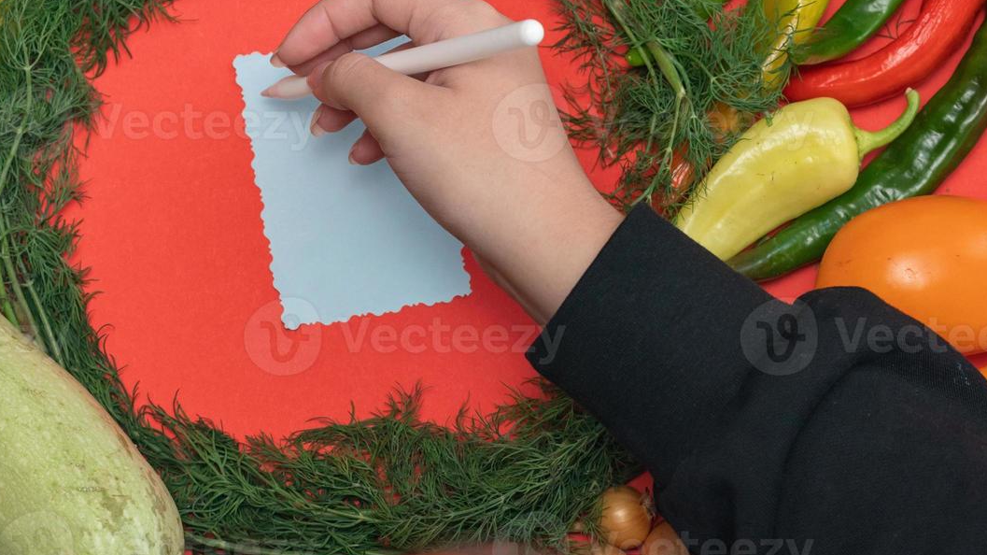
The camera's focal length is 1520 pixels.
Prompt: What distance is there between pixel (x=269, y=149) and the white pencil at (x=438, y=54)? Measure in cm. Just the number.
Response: 17.0

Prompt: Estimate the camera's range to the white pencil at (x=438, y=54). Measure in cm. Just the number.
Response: 64.8

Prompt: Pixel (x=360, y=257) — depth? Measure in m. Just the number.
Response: 0.787

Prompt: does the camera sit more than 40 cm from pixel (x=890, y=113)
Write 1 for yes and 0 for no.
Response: 1

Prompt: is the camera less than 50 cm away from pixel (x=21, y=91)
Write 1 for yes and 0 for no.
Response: 0

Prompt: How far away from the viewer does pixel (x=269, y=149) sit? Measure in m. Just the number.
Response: 0.793

